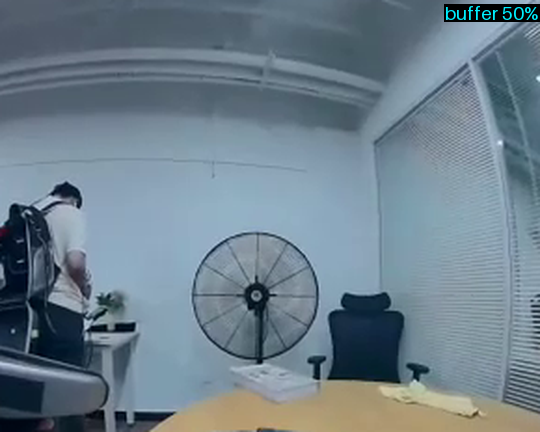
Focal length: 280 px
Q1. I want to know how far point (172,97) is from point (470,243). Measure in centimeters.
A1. ~251 cm.

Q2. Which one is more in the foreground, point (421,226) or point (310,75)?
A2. Point (421,226).

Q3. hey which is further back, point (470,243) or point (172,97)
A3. Point (172,97).

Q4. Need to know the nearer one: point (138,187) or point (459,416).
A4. Point (459,416).

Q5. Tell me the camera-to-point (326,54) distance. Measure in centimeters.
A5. ~268 cm.

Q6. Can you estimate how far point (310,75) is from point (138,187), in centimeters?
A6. ~160 cm.

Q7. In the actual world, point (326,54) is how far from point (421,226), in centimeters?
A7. ~192 cm.

